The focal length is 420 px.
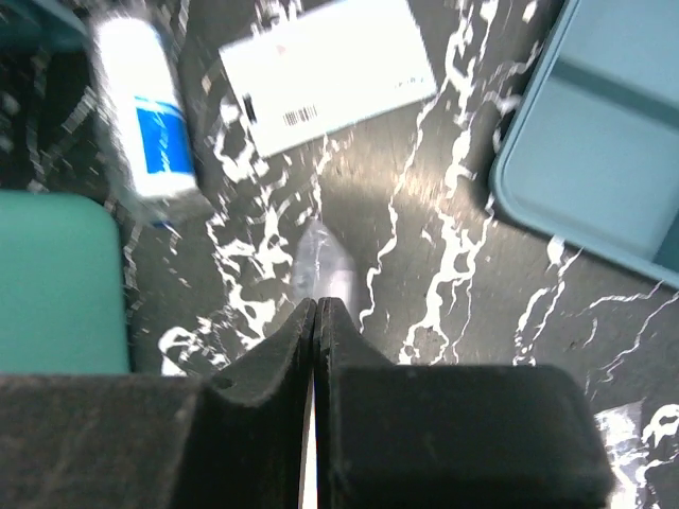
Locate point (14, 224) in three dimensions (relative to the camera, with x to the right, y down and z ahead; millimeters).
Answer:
(-117, -12, 148)

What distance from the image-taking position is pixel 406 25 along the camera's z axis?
0.22 m

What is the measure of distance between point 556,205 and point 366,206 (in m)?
0.10

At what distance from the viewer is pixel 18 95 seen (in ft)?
0.76

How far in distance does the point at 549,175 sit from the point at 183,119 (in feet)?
0.64

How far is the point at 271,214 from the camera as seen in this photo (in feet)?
0.77

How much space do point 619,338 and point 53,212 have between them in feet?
0.95

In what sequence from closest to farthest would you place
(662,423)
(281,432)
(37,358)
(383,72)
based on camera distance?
(281,432) < (37,358) < (383,72) < (662,423)

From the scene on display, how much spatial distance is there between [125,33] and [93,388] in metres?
0.22

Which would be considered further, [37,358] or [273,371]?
[37,358]

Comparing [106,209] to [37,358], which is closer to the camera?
[37,358]

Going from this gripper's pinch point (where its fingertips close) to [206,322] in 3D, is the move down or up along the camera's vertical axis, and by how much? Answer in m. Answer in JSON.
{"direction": "down", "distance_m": 0.021}

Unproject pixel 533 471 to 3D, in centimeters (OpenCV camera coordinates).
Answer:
(1.4, 1.5, 2.9)

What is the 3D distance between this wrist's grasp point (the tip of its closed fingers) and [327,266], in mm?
87

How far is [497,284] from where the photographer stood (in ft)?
0.77

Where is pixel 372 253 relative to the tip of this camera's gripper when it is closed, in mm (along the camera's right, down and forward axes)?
(26, -19, 85)

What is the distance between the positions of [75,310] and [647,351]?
296 mm

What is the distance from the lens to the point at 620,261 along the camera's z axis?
201 mm

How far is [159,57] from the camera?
0.21 m

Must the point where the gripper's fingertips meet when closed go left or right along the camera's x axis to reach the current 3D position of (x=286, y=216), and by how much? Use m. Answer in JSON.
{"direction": "left", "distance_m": 0.022}

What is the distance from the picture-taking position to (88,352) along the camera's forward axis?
186 mm

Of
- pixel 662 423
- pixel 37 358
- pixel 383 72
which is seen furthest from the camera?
pixel 662 423

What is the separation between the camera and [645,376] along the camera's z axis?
0.24 m

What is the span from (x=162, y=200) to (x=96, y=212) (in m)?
0.03

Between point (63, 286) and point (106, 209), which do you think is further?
point (106, 209)

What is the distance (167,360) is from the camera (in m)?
0.25

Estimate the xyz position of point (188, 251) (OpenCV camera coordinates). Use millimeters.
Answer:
(-87, -4, 238)
